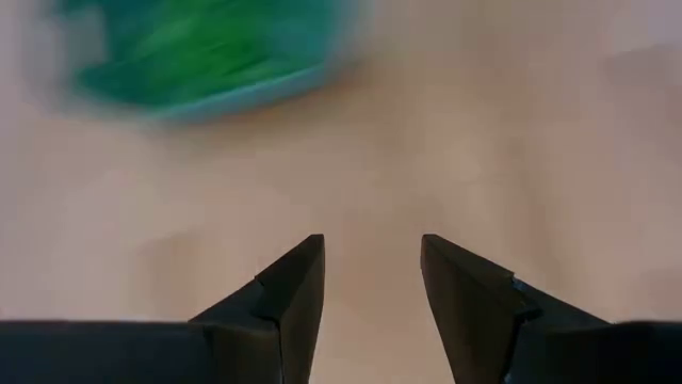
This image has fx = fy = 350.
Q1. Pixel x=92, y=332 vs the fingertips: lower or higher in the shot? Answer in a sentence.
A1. In the shot, pixel x=92, y=332 appears lower than the fingertips.

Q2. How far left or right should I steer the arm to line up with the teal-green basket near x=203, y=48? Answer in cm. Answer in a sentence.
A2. The left/right displacement of the teal-green basket near x=203, y=48 relative to the tool tip is 9.6 cm to the left.

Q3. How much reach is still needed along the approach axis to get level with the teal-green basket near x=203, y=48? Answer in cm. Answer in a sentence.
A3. The remaining forward travel before the fingers are even with the teal-green basket near x=203, y=48 is 12.8 cm.

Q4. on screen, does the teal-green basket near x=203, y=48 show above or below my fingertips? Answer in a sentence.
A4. The teal-green basket near x=203, y=48 appears above the fingertips in the picture.

